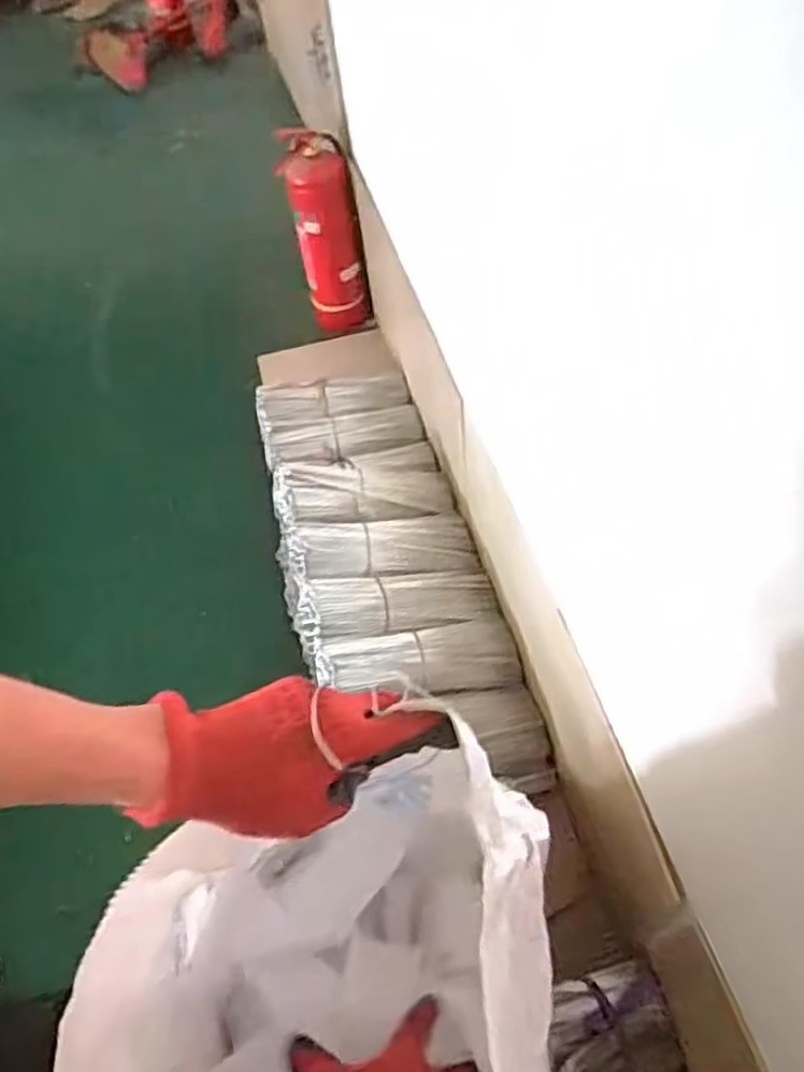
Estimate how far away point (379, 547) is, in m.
1.300
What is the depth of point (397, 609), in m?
1.278
